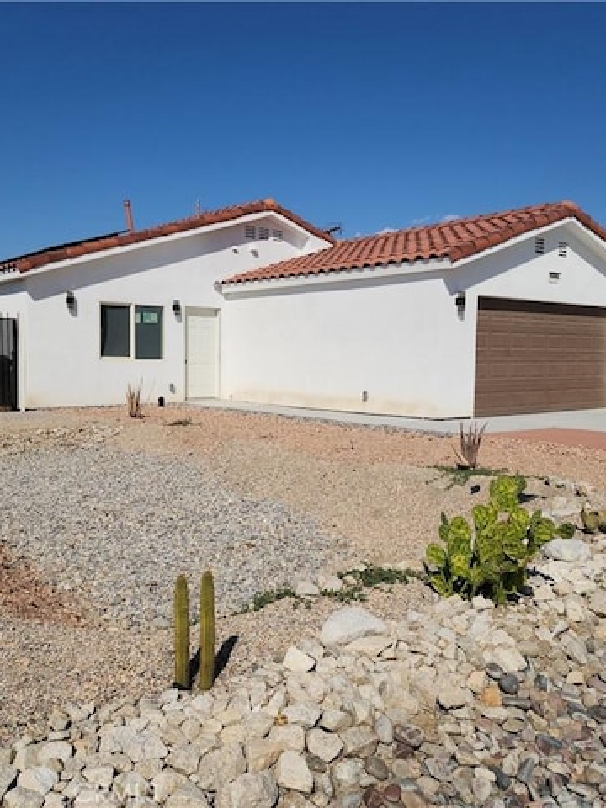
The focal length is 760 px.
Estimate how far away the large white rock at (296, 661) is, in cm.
407.4
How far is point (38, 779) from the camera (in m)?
3.073
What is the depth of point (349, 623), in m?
4.434
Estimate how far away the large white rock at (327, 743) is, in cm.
353.3
